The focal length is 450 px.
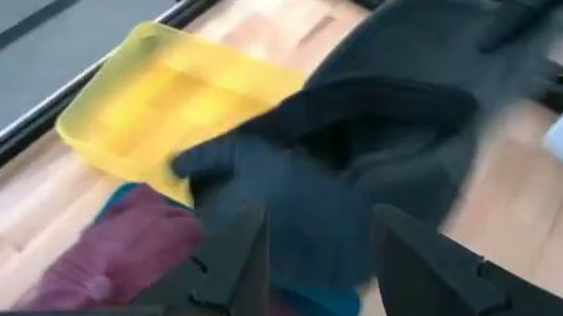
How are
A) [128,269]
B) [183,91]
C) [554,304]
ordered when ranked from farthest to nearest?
[183,91]
[128,269]
[554,304]

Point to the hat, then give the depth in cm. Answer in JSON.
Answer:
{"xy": [394, 128], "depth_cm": 23.3}

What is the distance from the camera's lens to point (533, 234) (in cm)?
51.1

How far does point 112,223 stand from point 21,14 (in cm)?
182.2

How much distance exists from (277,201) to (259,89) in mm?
371

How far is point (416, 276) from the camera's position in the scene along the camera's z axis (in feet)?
0.264

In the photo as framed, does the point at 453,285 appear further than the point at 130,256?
No

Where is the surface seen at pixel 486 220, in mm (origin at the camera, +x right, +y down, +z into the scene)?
(239, 73, 516)

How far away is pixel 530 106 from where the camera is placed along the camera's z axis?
0.610m

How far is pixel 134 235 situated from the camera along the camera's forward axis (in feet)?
1.127

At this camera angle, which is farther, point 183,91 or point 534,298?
point 183,91

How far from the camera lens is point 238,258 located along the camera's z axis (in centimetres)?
7.5

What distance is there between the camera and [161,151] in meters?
0.528

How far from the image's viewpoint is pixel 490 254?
495mm

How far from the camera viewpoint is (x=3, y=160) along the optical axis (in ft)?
1.641

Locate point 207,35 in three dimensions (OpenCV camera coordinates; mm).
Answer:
(-106, -176, 630)

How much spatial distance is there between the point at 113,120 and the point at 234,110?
0.485ft
